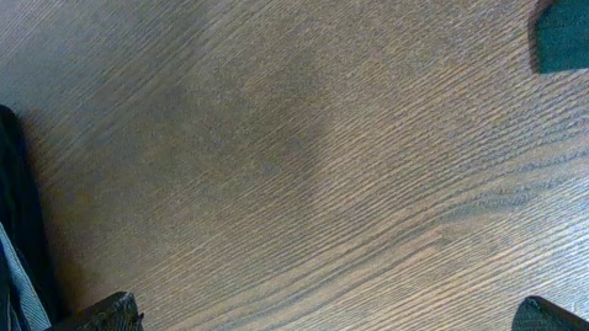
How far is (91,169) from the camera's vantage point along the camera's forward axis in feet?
0.999

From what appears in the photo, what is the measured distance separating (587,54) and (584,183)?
6.2cm

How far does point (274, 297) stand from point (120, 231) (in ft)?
0.413

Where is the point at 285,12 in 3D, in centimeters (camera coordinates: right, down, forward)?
(-0.5, -9.1, 24.1)

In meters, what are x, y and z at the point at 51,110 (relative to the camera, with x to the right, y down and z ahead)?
(-0.185, -0.042, 0.319)

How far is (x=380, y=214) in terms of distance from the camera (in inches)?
8.72

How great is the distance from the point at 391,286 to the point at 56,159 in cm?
26.5

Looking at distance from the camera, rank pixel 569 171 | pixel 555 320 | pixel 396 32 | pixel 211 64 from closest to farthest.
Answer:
pixel 555 320
pixel 569 171
pixel 396 32
pixel 211 64

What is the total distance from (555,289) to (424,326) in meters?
0.069

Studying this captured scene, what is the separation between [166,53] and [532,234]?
0.811 feet

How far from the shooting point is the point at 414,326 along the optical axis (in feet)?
0.707

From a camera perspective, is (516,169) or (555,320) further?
(516,169)

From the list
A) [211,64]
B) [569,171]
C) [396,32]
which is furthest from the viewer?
[211,64]

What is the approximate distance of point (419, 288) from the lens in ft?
0.701

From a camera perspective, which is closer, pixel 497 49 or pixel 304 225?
pixel 497 49

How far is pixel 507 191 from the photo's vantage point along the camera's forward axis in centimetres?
19.6

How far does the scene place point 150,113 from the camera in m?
0.282

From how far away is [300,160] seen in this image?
24.0 cm

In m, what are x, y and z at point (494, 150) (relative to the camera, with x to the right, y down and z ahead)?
(0.103, -0.008, 0.197)

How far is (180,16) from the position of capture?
27.0 centimetres

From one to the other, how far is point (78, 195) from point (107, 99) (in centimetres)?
7.6

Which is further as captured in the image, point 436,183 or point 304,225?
point 304,225

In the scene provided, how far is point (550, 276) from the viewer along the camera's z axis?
0.619 feet
